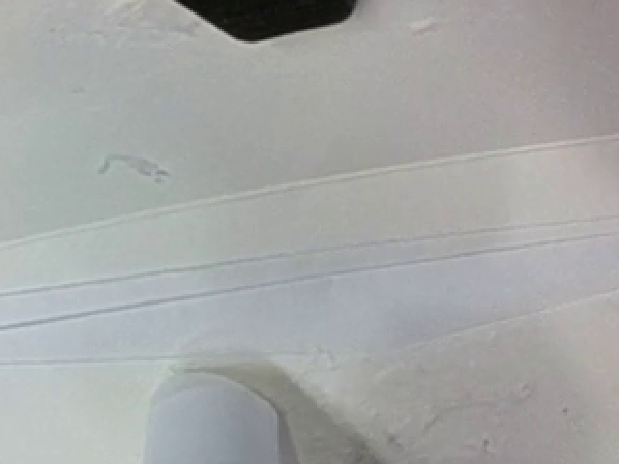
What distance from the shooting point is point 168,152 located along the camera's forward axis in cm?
11.0

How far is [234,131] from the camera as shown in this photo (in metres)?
0.11

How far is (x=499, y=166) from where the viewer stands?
10.9cm

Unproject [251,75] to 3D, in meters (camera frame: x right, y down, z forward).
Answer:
(-0.009, -0.024, 0.108)

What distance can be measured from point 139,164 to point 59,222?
1.7cm

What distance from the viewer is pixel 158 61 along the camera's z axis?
4.24 inches

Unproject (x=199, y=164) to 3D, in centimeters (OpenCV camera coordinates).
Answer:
(-1.7, -1.1, 11.0)

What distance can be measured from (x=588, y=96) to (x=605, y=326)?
3.7 centimetres

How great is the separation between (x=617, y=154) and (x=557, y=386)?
0.04 metres

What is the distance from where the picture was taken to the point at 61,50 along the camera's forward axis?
0.355 feet

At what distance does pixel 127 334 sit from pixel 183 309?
0.035ft

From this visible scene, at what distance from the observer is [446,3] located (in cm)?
10.5

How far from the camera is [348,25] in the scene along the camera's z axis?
107mm

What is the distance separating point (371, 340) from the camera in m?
0.11

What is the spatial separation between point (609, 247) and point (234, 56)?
0.07m

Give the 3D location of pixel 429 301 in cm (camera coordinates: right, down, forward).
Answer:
(1.9, 1.1, 11.2)

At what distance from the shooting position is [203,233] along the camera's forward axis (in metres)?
0.11
